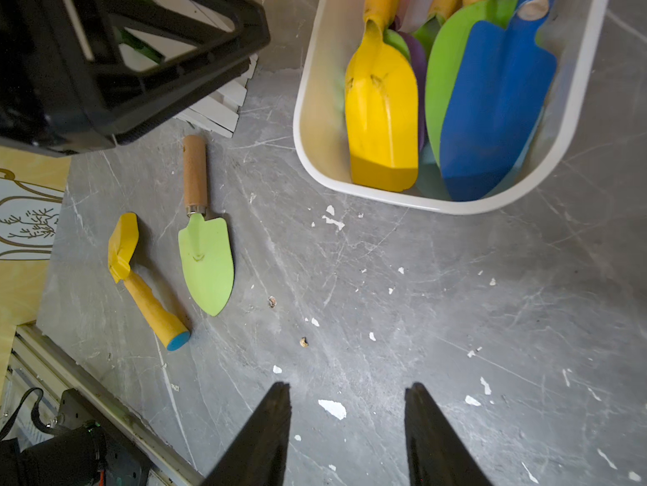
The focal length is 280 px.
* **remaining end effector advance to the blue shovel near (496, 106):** 12 centimetres
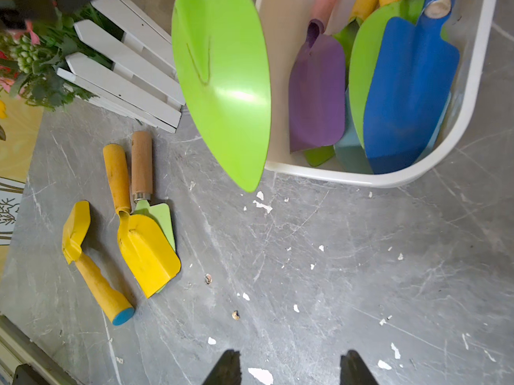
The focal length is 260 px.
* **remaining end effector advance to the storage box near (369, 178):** 9 centimetres
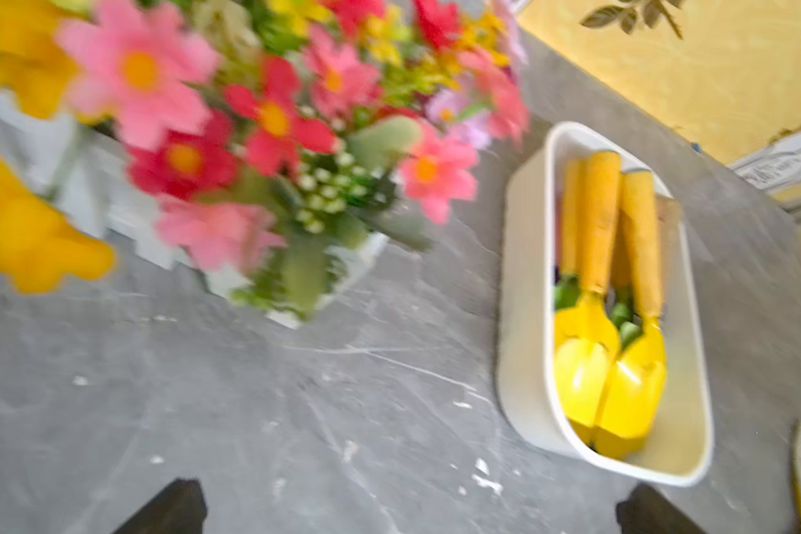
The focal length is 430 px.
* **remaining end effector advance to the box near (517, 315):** 19 centimetres
